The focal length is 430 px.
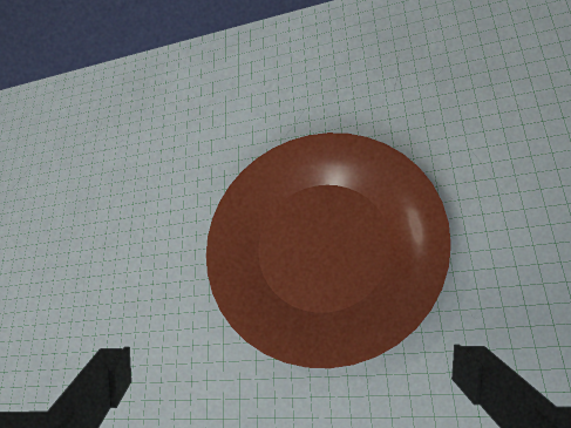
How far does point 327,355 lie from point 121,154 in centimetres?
27.3

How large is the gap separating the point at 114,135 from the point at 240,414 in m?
0.29

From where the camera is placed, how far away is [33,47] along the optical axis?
202.2cm

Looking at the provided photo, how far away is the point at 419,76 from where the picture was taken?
0.36 metres

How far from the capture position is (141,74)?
1.447 feet

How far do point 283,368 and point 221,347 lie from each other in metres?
0.05

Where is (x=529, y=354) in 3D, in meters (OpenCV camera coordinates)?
(0.148, 0.086, 0.266)

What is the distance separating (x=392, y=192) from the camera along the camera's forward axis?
1.033 feet

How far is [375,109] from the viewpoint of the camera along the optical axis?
13.98 inches

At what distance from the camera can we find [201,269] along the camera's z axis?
0.34 meters

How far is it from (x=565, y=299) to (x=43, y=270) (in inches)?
16.21

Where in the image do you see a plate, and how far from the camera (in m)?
(328, 250), 0.318 m

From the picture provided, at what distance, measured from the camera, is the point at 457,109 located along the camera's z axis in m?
0.34

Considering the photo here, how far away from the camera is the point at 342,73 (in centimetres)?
37.6

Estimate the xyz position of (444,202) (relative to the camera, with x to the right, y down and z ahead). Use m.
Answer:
(0.114, -0.008, 0.313)
